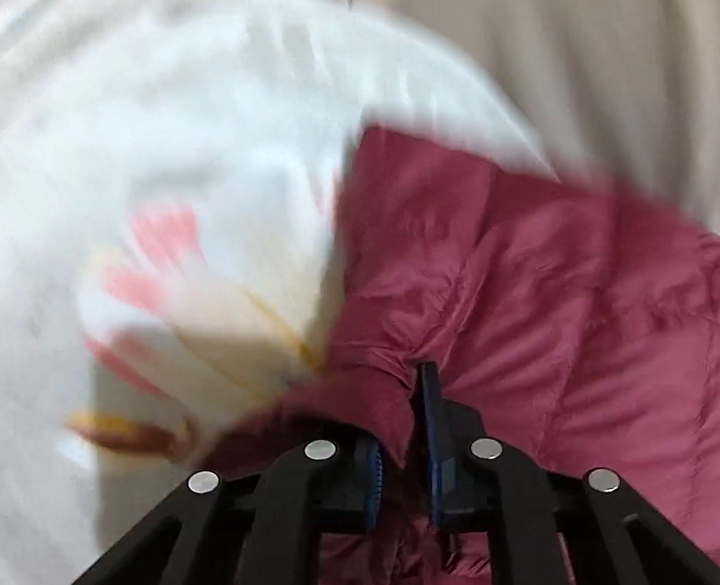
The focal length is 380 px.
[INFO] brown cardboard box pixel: not in the image
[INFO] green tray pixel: no green tray visible
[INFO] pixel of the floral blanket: 91,184
